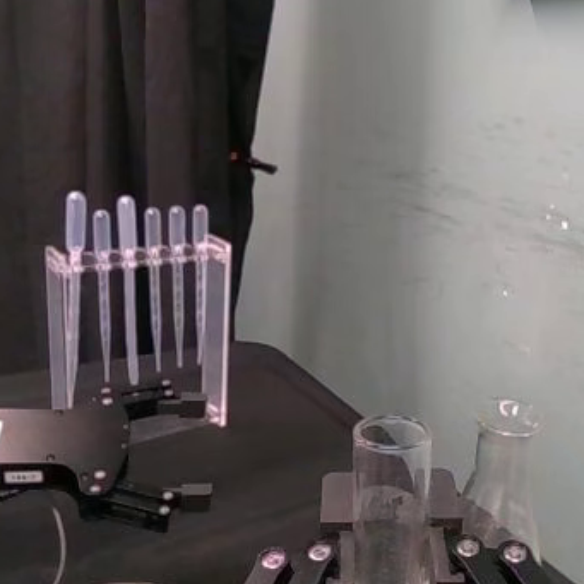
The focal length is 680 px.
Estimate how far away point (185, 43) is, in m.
0.912
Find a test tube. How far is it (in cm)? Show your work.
Location: (387, 506)
Edges: (355, 523), (427, 523)
Size in pixels = 427 - 355 = 72 px
Physical size ≈ 1.6 cm
Distance from the camera = focal length × physical size / size in pixels = 680 × 1.6 / 72 = 15.1 cm
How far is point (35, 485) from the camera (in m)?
0.408
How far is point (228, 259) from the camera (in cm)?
64.8
